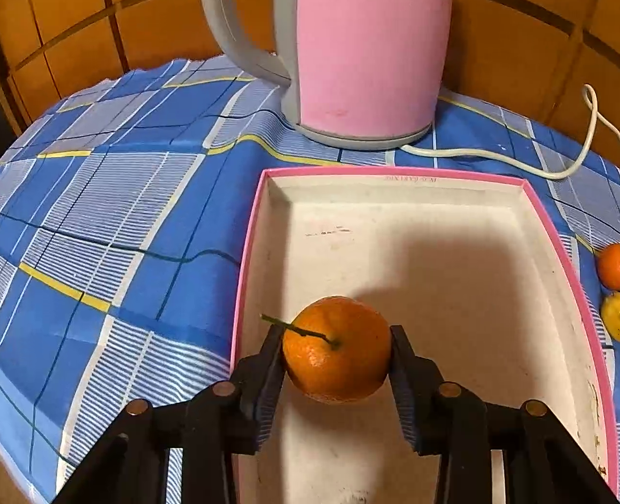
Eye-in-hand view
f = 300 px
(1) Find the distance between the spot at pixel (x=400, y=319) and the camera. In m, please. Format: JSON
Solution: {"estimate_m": 0.148}
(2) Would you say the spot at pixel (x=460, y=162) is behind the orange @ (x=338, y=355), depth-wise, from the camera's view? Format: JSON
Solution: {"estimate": true}
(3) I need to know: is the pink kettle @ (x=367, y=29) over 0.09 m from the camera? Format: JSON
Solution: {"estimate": true}
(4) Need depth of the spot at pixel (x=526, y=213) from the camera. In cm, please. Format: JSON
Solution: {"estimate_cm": 16.6}
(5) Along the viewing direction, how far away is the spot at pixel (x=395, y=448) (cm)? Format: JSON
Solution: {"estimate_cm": 11.1}
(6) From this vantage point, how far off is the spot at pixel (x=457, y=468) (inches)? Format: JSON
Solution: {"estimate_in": 1.7}
